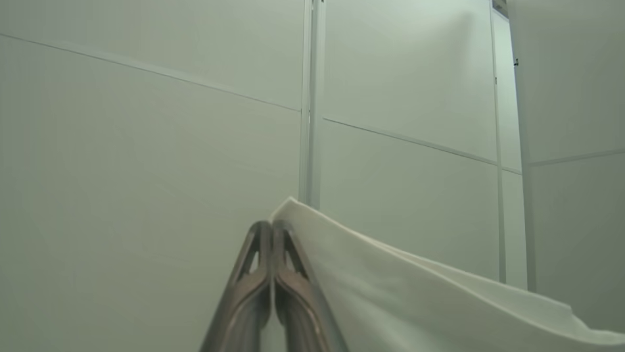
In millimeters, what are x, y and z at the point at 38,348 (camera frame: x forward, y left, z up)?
(376, 359, -227)

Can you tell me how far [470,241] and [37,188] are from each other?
3.335 ft

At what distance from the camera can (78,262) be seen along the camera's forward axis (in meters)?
0.41

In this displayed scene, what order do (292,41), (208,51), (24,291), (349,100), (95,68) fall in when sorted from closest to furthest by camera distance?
(24,291)
(95,68)
(208,51)
(292,41)
(349,100)

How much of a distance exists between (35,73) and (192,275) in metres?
0.37

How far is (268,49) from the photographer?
602 millimetres

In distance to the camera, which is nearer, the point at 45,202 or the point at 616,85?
the point at 45,202

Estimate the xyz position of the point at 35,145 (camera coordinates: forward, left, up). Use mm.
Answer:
(404, 380, 43)

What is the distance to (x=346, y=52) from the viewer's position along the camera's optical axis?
0.75m

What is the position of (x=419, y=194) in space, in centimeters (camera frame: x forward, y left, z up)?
(87.1, -27.1, -4.9)

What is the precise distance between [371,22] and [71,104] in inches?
26.30

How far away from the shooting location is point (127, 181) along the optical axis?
18.15 inches

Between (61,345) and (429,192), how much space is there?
2.728 ft

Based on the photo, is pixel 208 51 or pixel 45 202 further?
pixel 208 51

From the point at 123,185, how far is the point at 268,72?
31.9cm

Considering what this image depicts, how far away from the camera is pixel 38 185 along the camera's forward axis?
1.314 feet

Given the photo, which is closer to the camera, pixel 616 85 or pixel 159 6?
pixel 159 6

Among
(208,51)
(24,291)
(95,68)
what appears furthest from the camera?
(208,51)

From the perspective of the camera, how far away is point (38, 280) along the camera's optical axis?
38.2 centimetres

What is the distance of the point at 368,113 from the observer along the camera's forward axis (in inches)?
30.88

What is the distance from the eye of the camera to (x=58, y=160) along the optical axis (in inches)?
16.44

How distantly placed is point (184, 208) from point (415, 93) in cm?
64.9

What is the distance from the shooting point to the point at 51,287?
1.271ft
